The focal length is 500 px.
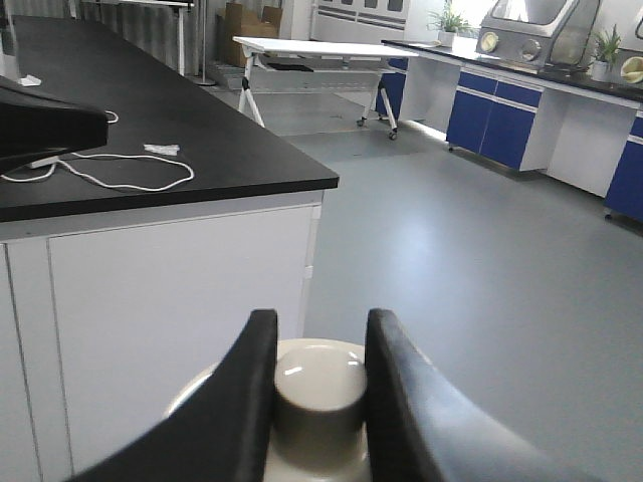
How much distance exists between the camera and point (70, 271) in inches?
33.78

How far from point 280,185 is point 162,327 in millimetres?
373

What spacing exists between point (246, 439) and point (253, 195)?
0.892 meters

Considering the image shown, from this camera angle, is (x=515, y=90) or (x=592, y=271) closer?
(x=592, y=271)

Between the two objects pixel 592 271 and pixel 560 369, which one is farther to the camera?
pixel 592 271

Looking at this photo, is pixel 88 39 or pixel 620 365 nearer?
pixel 620 365

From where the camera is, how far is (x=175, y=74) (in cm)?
187.8

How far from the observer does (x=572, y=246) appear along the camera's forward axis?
2805 mm

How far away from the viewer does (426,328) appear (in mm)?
1931

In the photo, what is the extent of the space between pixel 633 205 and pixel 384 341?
352.3cm

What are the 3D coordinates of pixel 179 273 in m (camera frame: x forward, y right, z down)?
(0.966, -0.274, 0.094)

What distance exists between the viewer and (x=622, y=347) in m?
1.963

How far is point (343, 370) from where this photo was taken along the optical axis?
118mm

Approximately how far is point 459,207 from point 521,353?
1.431 metres

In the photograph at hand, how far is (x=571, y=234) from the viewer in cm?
295.3

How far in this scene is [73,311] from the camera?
89.2 centimetres

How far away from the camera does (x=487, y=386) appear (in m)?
1.681

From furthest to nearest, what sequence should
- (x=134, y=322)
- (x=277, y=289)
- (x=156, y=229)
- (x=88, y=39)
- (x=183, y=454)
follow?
(x=88, y=39), (x=277, y=289), (x=134, y=322), (x=156, y=229), (x=183, y=454)

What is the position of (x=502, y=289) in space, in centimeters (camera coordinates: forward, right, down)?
(227.9, 83.1, 29.5)

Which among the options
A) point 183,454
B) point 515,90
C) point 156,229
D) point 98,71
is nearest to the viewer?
point 183,454

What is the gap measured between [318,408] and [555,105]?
3.991m

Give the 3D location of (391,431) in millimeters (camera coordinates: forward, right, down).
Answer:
(87, 12, 36)

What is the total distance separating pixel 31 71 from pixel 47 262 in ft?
3.612
